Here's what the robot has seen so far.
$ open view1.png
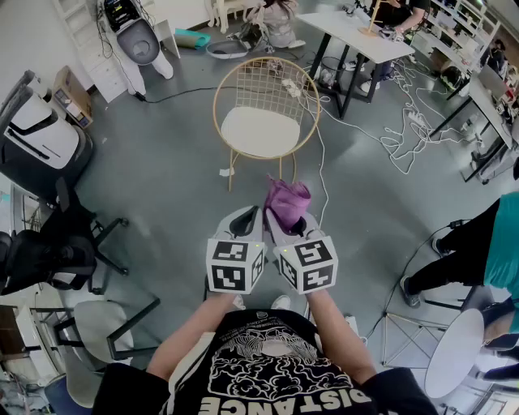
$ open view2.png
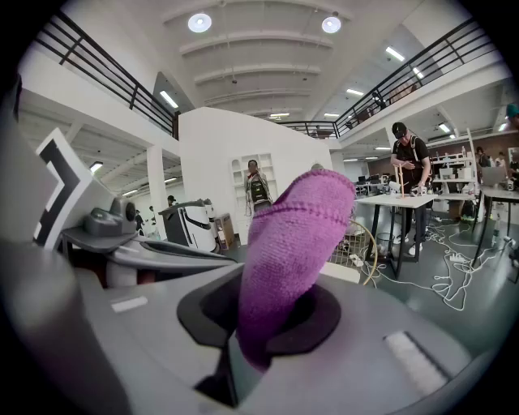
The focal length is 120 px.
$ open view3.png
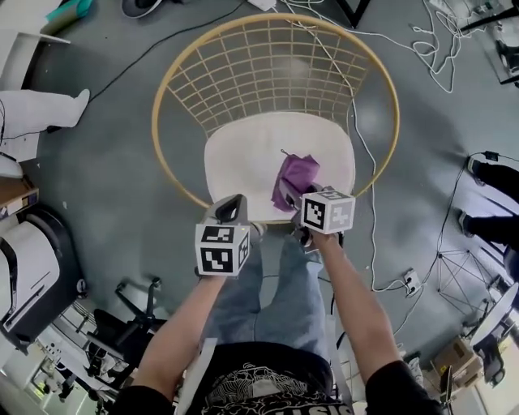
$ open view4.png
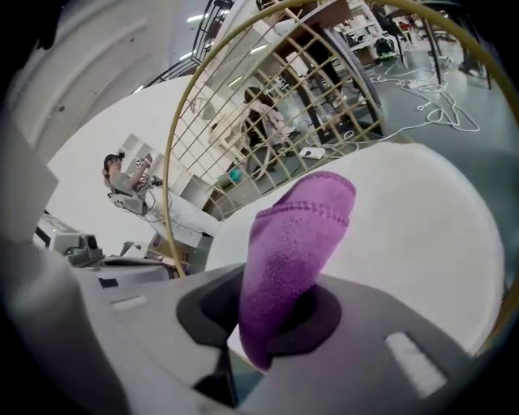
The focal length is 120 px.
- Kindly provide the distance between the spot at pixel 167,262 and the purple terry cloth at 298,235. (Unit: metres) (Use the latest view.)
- roughly 2.05 meters
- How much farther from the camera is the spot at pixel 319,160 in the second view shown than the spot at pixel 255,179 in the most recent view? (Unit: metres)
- 1.55 meters
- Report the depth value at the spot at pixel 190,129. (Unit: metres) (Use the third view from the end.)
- roughly 2.62 meters
